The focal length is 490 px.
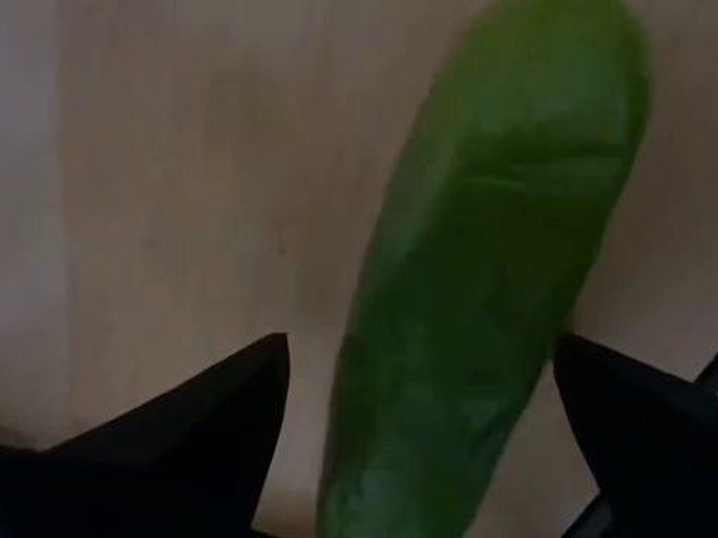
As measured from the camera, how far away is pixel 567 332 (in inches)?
4.51

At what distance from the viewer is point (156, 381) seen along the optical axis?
15.8cm

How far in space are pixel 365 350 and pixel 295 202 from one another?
0.127 feet

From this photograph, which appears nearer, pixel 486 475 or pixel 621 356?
pixel 621 356

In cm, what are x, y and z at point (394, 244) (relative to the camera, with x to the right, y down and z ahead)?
(0.8, -0.5, 10.3)

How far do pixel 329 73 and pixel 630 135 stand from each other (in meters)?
0.06

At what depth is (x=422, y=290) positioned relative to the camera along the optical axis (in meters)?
0.10

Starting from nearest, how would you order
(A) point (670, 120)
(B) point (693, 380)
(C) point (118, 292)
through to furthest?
(A) point (670, 120) → (B) point (693, 380) → (C) point (118, 292)

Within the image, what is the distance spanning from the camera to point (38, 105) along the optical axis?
117 mm

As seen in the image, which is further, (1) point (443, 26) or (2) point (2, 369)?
(2) point (2, 369)

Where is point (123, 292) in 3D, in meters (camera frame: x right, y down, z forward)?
(-0.067, 0.007, 0.142)

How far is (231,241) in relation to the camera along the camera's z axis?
0.409 ft

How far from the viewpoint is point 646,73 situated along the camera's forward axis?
0.08 metres

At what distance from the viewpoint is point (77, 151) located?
0.398ft

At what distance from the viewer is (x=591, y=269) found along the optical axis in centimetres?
10.6

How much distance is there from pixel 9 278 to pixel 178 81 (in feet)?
0.29

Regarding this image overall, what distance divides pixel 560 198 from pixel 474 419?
5.7cm

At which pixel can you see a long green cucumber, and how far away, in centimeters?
[494, 269], 9.7 centimeters
